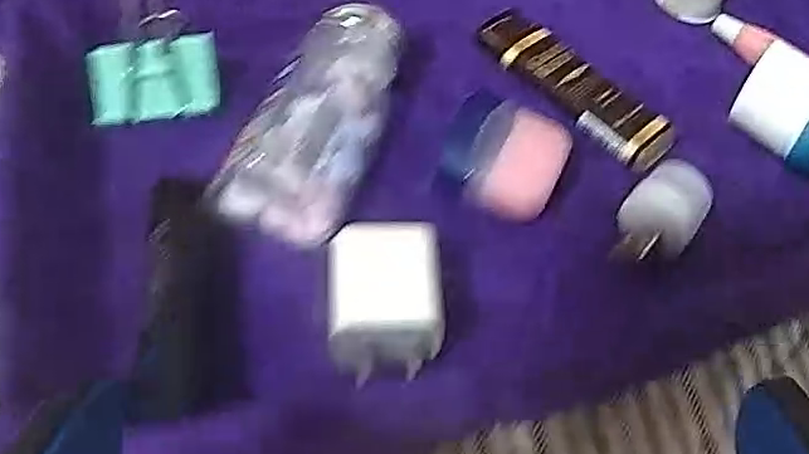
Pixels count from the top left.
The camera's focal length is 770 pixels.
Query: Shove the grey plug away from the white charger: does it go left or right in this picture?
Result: right
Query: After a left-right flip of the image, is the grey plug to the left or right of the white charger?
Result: left
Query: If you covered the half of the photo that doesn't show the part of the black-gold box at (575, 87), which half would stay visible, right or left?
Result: right
